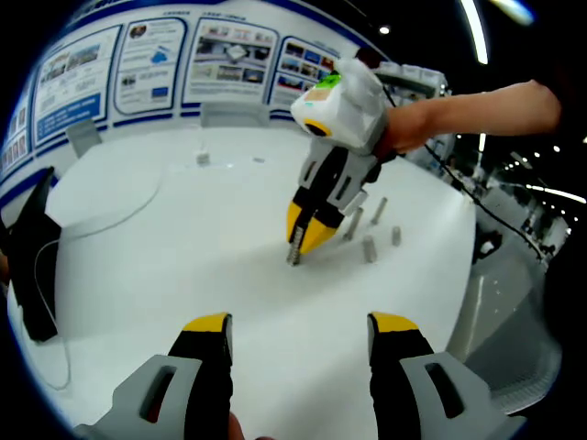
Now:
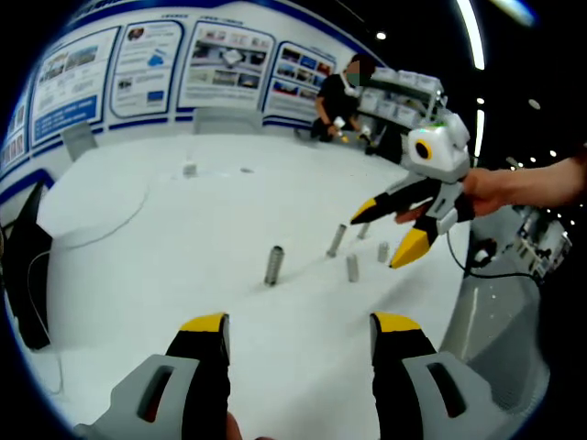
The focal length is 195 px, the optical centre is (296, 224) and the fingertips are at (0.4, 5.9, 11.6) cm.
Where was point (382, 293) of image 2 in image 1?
[396, 277]
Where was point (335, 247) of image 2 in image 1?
[352, 230]
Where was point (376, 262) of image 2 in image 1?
[390, 245]
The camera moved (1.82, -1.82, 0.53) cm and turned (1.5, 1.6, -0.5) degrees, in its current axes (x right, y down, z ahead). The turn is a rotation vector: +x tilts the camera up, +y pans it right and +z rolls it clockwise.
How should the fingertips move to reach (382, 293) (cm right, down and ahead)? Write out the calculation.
Match in image 1: (396, 277)
Lens distortion: too large to triangulate
Estimated depth ≈ 26.4 cm
Right of the camera ≈ 13.0 cm
Down from the camera ≈ 10.6 cm
Offset = (right, down, depth) - fingertips = (13.0, 10.6, 26.4) - (0.4, 5.9, 11.6) = (12.6, 4.7, 14.8) cm
Between the fingers? no
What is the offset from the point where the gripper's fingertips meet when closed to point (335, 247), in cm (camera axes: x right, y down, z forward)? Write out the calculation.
Match in image 1: (352, 230)
Lens distortion: too large to triangulate
Estimated depth ≈ 30.1 cm
Right of the camera ≈ 6.0 cm
Down from the camera ≈ 3.7 cm
Offset = (right, down, depth) - fingertips = (6.0, 3.7, 30.1) - (0.4, 5.9, 11.6) = (5.6, -2.2, 18.5) cm
Between the fingers? no
